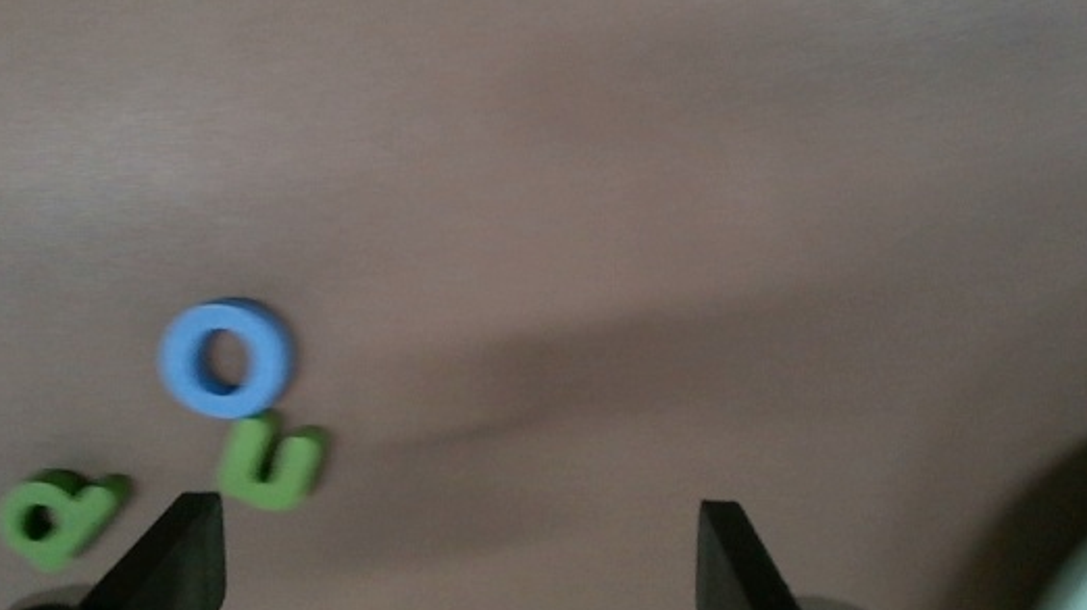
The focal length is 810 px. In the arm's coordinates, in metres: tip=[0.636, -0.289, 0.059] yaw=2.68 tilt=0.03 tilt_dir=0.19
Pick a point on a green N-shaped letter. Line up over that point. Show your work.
Green N-shaped letter: at (267, 469)
Where the gripper would land: (482, 429)
Gap right in the image ~ -0.061 m
Gap up in the image ~ -0.010 m
Image right, in the arm's axes = (cos(yaw), sin(yaw)) = (cos(2.68), sin(2.68)) = (-0.895, 0.445)
Image up, in the arm's axes = (-sin(yaw), cos(yaw)) = (-0.445, -0.895)
Move = gap right * image right + gap up * image up = -0.061 * (-0.895, 0.445) + (-0.010) * (-0.445, -0.895) = (0.059, -0.018) m
New position = tip + move = (0.636, -0.289) + (0.059, -0.018) = (0.695, -0.307) m
Length of the move = sqrt(0.059**2 + (-0.018)**2) = 0.062 m
Lined up before moving (within 0.02 m)? 0.062 >= 0.02, so no
